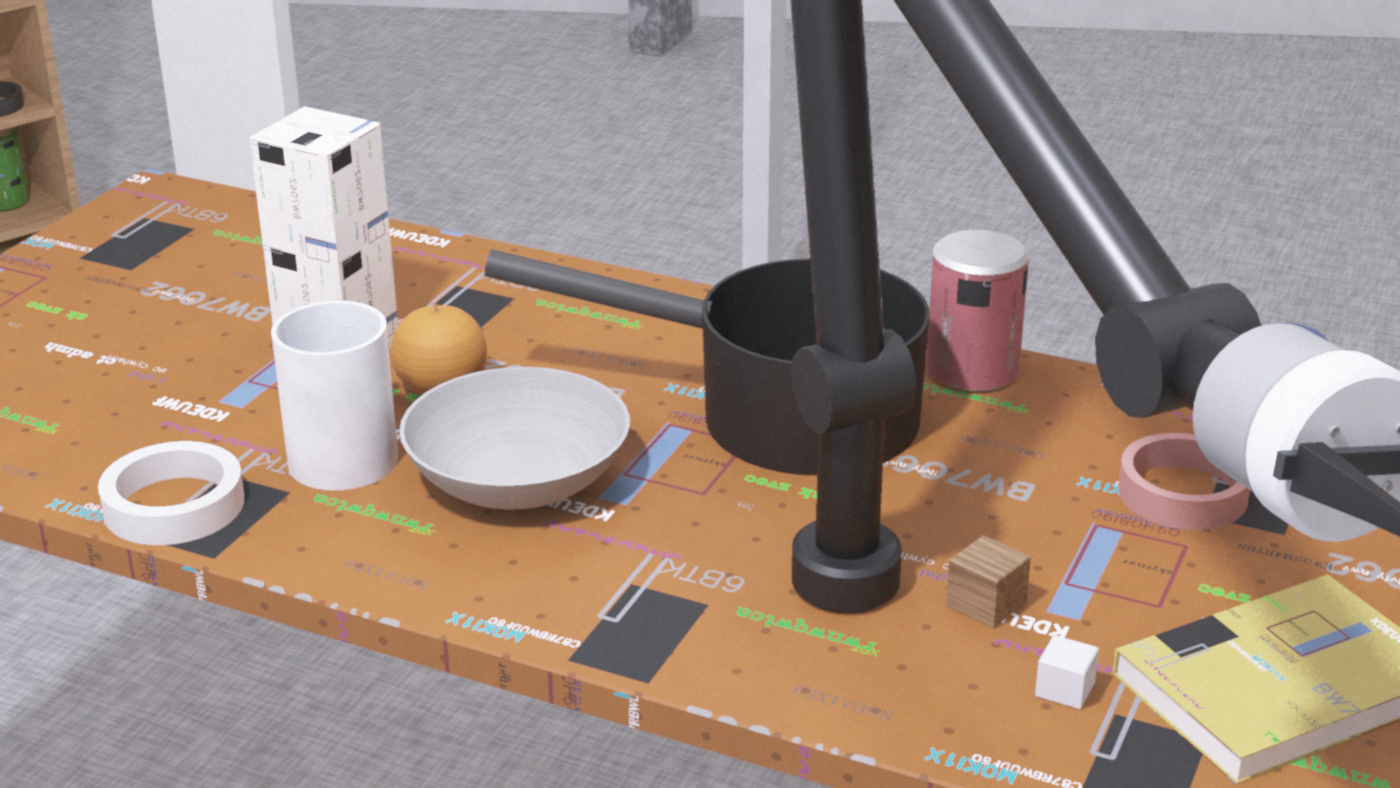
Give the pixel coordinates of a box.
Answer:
(324,213)

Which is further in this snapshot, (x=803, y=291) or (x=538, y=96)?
(x=538, y=96)

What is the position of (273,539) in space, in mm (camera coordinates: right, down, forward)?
(-299, 102, 1432)

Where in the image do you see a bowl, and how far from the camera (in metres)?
(515, 435), 1.536 metres

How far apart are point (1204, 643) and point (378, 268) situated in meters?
0.71

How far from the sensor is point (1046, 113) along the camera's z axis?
105.0cm

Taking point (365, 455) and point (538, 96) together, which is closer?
point (365, 455)

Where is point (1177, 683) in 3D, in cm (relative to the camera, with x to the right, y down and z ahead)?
(29.4, 17.8, 125.6)

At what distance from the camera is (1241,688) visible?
1.25m

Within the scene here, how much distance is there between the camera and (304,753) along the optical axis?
237.6 cm

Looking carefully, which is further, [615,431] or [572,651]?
[615,431]

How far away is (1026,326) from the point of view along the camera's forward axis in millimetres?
3272

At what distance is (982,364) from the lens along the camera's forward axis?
1.59 m

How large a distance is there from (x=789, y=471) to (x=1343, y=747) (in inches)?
17.64

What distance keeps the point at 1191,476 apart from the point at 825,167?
43.4 cm

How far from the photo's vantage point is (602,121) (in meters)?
4.01

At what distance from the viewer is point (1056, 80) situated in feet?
13.74

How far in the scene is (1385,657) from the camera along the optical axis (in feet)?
4.19

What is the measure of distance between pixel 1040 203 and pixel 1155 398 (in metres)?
0.13
